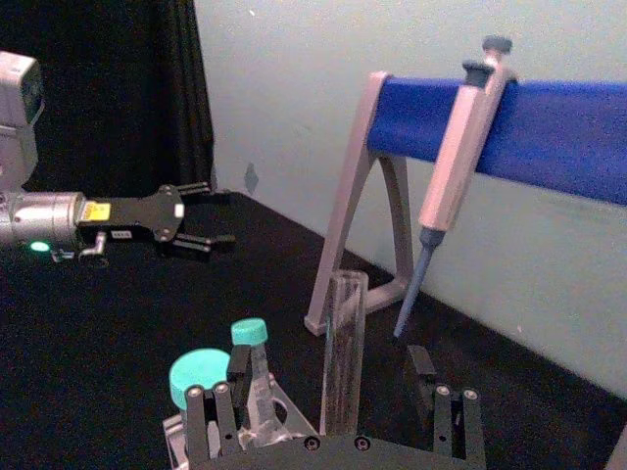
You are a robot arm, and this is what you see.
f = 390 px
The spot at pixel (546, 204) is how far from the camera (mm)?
Roughly 370 mm
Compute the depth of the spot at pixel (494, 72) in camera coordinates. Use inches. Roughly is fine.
Roughly 10 in
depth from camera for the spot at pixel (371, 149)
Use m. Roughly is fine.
Roughly 0.38 m
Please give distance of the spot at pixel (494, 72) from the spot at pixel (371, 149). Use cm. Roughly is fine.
Roughly 14 cm
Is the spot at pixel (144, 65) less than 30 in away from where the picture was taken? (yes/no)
No
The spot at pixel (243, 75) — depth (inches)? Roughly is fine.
Roughly 31 in
